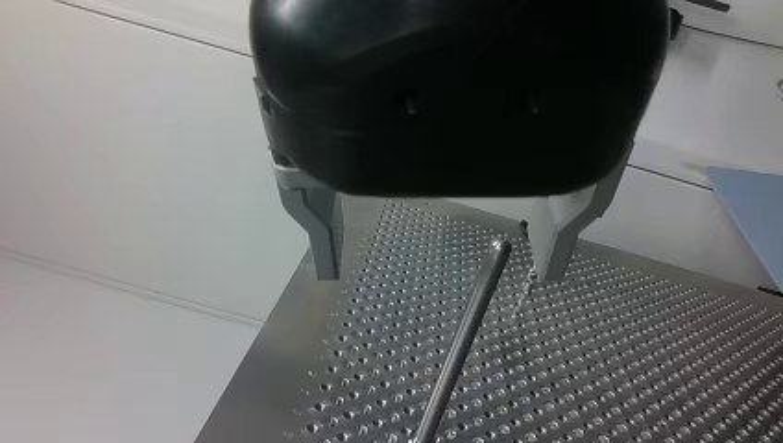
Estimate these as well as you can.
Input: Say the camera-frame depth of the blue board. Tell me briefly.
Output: The camera is 112.3 cm from the blue board.
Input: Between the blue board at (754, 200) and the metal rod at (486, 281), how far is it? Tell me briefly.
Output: Straight line: 105.8 cm.
